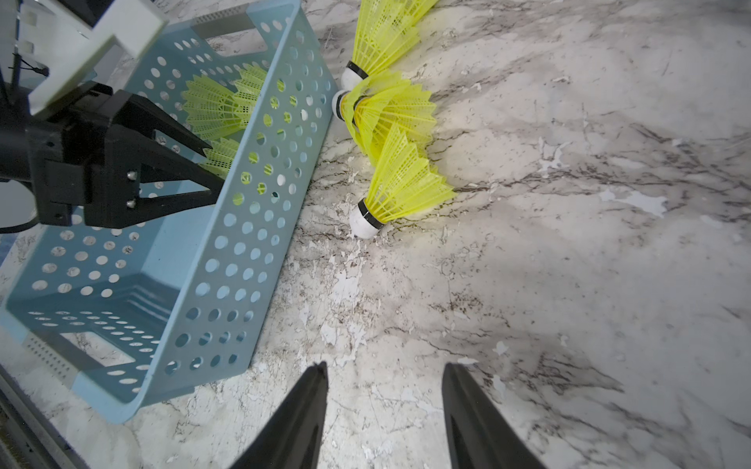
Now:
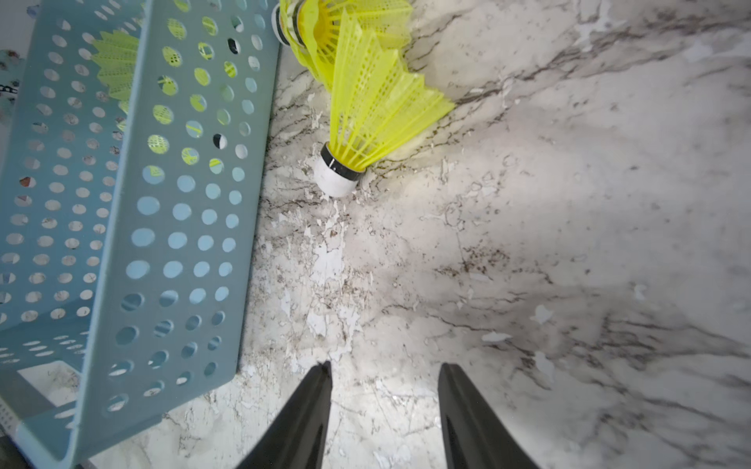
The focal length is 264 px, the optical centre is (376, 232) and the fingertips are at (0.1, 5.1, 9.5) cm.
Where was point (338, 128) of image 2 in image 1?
[376, 192]
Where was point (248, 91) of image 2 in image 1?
[306, 146]
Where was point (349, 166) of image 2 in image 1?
[378, 219]
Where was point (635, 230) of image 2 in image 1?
[564, 299]
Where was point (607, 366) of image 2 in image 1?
[539, 390]
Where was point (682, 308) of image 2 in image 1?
[588, 355]
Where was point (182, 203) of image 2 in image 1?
[248, 221]
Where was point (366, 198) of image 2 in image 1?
[383, 243]
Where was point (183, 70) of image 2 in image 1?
[272, 129]
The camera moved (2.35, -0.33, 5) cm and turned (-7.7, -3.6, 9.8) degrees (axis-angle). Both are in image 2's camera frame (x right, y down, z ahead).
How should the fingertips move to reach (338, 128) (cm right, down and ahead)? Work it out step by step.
In image 1: (376, 192)
Lens distortion: small
Corrected for the turn = (376, 192) rotated by (7.7, 3.6, -9.8) degrees = (383, 154)
Disparity in x = 383 - 338 = 45 px
Pixels from centre = 383 - 376 = 7 px
Depth = (focal length · move right - pixels from centre · move ahead) / disparity = (264 · 2.35 - 7 · 5) / 45 = (620.4 - 35) / 45 = 585.4 / 45 = 13.0 cm
Right of the camera ≈ -1.9 cm
Down from the camera ≈ -4.8 cm
Offset = (right, down, depth) - fingertips = (-1.9, -4.8, 13.0) - (0.1, 5.1, 9.5) = (-2.0, -9.9, 3.5) cm
Is that point where the fingertips would close? no
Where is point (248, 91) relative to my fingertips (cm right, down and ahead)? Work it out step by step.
In image 1: (306, 146)
Lens distortion: small
Corrected for the turn = (306, 146) rotated by (7.7, 3.6, -9.8) degrees = (303, 119)
Disparity in x = 303 - 248 = 55 px
Pixels from centre = 303 - 376 = -73 px
Depth = (focal length · move right - pixels from centre · move ahead) / disparity = (264 · 2.35 - (-73) · 5) / 55 = (620.4 - (-365)) / 55 = 985.4 / 55 = 17.9 cm
Right of the camera ≈ -8.7 cm
Down from the camera ≈ -9.0 cm
Offset = (right, down, depth) - fingertips = (-8.7, -9.0, 17.9) - (0.1, 5.1, 9.5) = (-8.8, -14.1, 8.4) cm
Is that point where the fingertips would close? no
